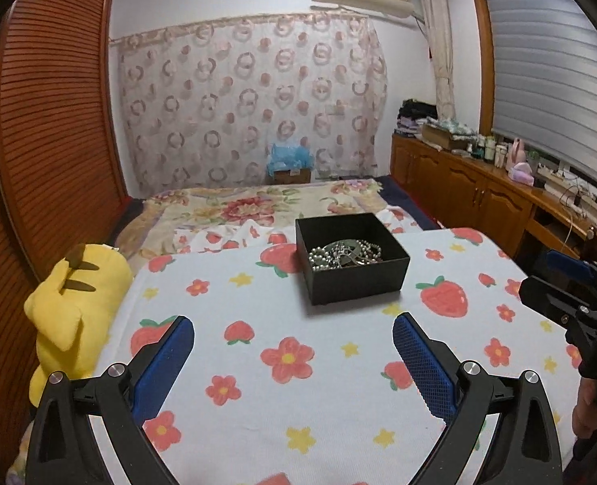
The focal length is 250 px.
Seen from the camera, point column 264, row 81 lies at a depth of 1.7 m.
From the viewpoint of this photo, point column 404, row 153 is 2.0 m away.
The camera is separated from point column 409, row 160 by 1.9 m.
The depth of point column 168, row 104 exceeds that of point column 412, row 435 by 1.5 m.
As far as I can tell, point column 246, row 291 is 0.3 m from the camera.
The distance from the camera to point column 370, row 172 comes out to 2.2 m.
